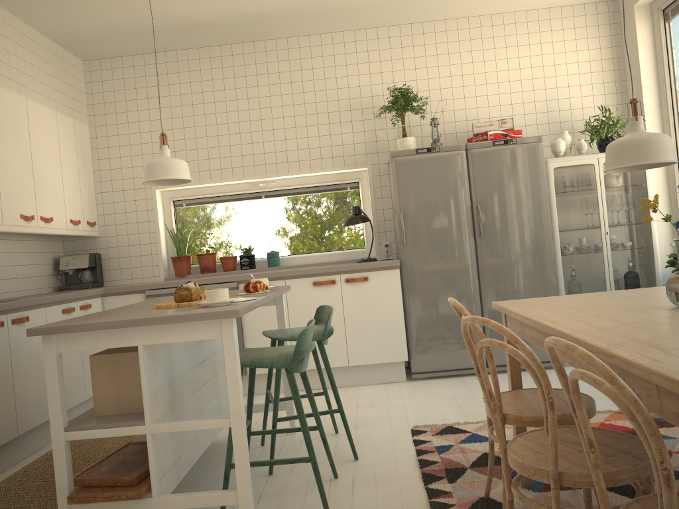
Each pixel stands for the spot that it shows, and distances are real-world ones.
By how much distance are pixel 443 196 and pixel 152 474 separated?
296 cm

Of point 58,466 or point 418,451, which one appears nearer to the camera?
point 58,466

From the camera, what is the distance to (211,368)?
10.1 ft

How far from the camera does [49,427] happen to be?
3.74 meters

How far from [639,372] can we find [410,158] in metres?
3.42

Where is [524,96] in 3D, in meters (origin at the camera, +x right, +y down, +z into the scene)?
(1.55, -1.29, 4.92)

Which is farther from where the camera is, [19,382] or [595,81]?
[595,81]

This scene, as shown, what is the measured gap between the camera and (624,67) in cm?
488

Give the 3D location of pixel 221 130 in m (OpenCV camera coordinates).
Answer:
(-1.01, -1.02, 5.04)

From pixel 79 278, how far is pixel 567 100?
14.1 feet

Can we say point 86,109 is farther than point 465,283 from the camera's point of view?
Yes

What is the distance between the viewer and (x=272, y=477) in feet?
9.15

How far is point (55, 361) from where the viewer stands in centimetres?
219

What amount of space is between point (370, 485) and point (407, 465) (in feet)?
0.87

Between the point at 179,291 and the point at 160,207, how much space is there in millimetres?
2787

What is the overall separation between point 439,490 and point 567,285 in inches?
99.1

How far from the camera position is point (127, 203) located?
16.7ft

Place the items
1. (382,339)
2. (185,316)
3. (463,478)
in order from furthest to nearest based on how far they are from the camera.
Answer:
(382,339) → (463,478) → (185,316)

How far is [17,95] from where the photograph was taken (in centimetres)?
404

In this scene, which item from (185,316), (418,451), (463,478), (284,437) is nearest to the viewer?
(185,316)

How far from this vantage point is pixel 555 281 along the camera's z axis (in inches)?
174

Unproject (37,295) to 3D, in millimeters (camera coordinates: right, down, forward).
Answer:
(-2108, 319, 4104)

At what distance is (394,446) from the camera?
3058mm
